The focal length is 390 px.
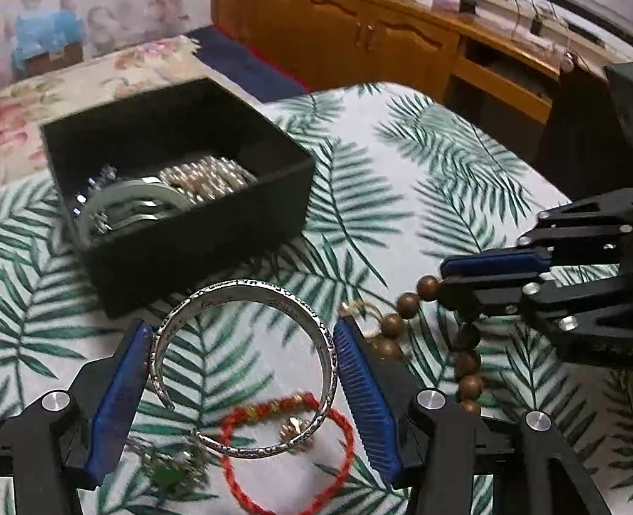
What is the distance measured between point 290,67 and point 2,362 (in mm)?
1796

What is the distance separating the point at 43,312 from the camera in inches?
6.60

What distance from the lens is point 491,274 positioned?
181 millimetres

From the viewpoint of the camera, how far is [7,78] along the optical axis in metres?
1.277

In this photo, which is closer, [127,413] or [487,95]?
[127,413]

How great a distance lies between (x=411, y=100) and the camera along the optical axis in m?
0.405

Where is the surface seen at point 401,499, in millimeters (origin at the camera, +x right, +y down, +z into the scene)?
(43, 107, 145)

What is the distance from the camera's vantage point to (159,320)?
0.599 ft

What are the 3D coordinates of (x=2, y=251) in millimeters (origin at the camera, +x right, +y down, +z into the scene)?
(-196, 0, 185)

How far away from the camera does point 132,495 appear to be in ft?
0.410

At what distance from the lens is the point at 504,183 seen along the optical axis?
32.4cm

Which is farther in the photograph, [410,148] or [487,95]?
[487,95]

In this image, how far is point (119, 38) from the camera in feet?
5.181

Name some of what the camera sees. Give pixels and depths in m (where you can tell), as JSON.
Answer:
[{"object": "black box", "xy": [182, 190], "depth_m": 0.228}, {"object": "silver bangle", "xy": [245, 366]}, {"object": "leaf-print cloth", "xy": [433, 152], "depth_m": 0.334}]

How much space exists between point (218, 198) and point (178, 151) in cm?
12.5

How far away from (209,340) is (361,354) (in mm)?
103

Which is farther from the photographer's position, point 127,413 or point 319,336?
point 319,336

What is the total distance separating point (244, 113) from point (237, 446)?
0.192 m
